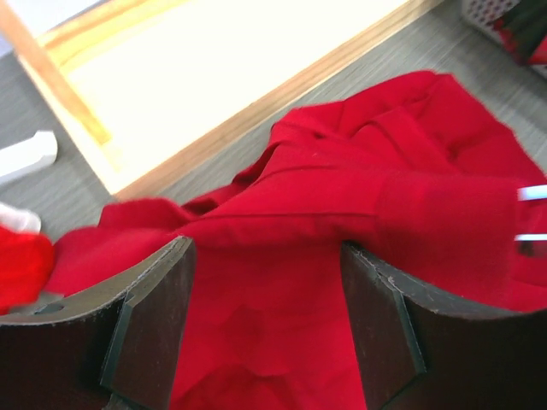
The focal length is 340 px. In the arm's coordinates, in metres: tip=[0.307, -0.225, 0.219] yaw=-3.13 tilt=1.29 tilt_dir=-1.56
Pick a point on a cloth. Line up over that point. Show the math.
Cloth: pixel (265, 230)
Going straight down, the gripper lands at: (273, 306)
Gap right in the image ≈ 0.000 m
Gap up in the image ≈ 0.007 m
Image right, in the arm's axes = (cos(yaw), sin(yaw)) = (cos(-3.13), sin(-3.13)) = (-1.000, -0.012)
Image up, in the arm's axes = (-sin(yaw), cos(yaw)) = (0.012, -1.000)
Move = gap right × image right + gap up × image up = 0.000 × (-1.000, -0.012) + 0.007 × (0.012, -1.000) = (0.000, -0.007) m
Target = tip + move = (0.307, -0.225) + (0.000, -0.007) = (0.307, -0.232) m
Distance to move = √(0.000² + (-0.007)²) = 0.007 m
Already lined up (within 0.02 m)? 0.007 < 0.02, so yes
